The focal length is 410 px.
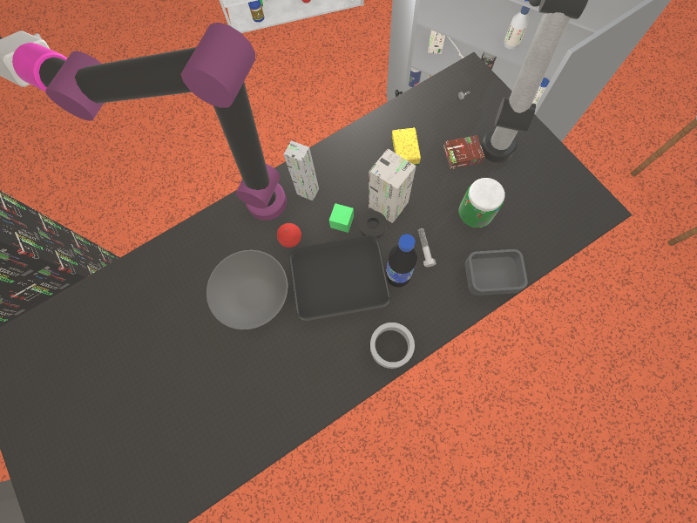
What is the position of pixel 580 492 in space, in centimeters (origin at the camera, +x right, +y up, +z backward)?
(92.3, -91.6, -164.6)

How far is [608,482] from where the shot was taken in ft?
5.421

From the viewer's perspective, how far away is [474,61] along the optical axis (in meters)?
1.187

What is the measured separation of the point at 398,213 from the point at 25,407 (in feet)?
3.203

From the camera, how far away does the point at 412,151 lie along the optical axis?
1.067m

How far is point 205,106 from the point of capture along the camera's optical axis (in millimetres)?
2293

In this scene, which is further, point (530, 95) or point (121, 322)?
point (121, 322)

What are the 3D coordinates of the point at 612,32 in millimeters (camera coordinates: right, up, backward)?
(729, 632, -1145)

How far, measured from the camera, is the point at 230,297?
99.4 centimetres

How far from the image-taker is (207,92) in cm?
60.7

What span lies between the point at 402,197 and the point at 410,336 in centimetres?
31.7

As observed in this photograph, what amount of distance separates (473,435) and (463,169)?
118.0 centimetres

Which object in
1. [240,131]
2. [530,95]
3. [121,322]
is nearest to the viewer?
[240,131]

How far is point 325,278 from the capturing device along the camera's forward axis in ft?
3.292

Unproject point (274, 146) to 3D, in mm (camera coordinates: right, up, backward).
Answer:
(-391, 613, -2197)

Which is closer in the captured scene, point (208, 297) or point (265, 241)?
point (208, 297)

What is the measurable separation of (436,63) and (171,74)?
5.568ft

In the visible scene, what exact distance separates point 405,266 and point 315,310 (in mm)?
258

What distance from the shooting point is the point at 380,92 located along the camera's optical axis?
7.457 ft

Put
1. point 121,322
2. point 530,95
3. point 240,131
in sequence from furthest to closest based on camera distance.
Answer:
1. point 121,322
2. point 530,95
3. point 240,131

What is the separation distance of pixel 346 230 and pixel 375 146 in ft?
0.855

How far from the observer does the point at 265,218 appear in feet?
3.426
